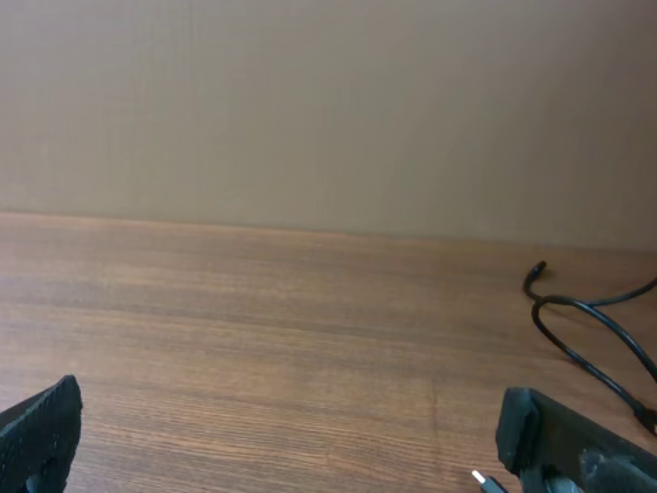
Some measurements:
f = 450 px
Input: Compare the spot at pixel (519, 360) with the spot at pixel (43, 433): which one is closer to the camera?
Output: The spot at pixel (43, 433) is the nearer one.
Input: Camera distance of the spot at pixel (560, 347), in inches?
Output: The depth is 16.4 inches.
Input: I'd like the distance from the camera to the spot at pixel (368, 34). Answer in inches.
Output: That's 20.5 inches.
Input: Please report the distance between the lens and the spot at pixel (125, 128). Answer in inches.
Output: Maybe 23.2 inches.
